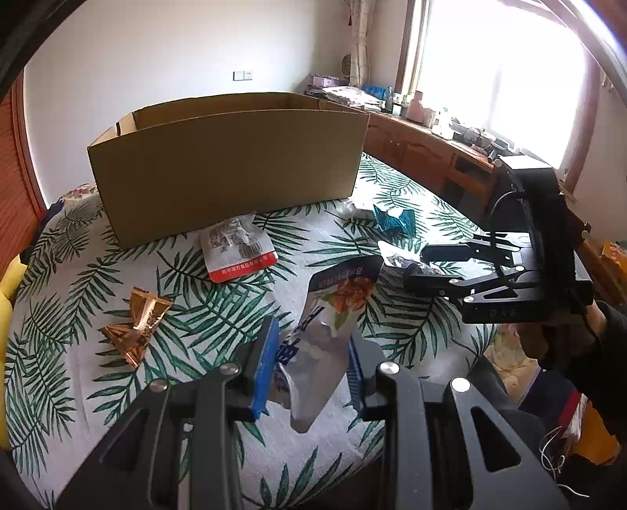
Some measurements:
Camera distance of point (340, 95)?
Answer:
about 57.8 inches
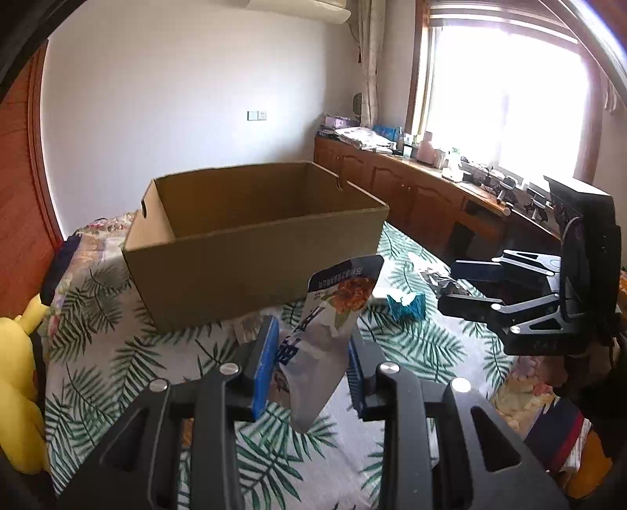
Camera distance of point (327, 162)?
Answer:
about 80.9 inches
